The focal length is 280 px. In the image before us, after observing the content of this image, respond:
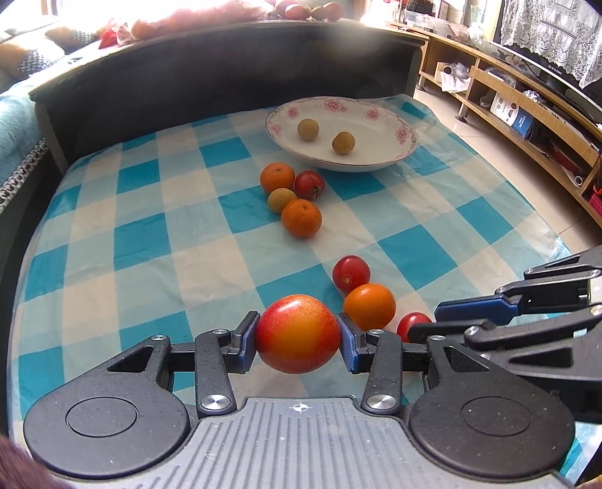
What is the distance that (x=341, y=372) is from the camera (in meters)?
0.162

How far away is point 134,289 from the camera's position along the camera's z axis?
188 mm

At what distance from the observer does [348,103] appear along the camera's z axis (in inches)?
13.64

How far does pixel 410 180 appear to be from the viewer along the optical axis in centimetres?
28.3

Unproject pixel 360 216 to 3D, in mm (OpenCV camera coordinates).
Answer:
(56, -34, 248)

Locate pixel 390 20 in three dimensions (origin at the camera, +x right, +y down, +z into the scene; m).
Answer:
(0.611, -1.553, 1.305)

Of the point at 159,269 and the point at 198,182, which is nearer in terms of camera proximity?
the point at 159,269

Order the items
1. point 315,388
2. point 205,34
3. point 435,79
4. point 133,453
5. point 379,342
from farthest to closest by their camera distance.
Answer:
point 435,79
point 205,34
point 315,388
point 379,342
point 133,453

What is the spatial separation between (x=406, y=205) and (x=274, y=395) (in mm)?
208

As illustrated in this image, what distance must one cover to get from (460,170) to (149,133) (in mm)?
428

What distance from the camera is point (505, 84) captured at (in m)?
0.735

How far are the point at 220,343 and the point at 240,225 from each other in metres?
0.150

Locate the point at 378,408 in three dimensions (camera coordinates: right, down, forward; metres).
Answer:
(0.019, 0.036, 0.056)

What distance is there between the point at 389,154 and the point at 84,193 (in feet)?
1.192

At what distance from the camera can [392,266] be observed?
216mm

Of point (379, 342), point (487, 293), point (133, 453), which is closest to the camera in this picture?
point (133, 453)

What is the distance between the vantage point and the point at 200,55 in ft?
0.920

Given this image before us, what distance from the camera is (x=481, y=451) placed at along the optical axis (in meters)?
0.036

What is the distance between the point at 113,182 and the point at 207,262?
0.602 feet

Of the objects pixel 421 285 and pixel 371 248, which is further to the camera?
pixel 371 248

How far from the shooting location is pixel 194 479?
3.6 centimetres

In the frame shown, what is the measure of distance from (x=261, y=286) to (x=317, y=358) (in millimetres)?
90

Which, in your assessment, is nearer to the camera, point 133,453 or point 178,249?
point 133,453
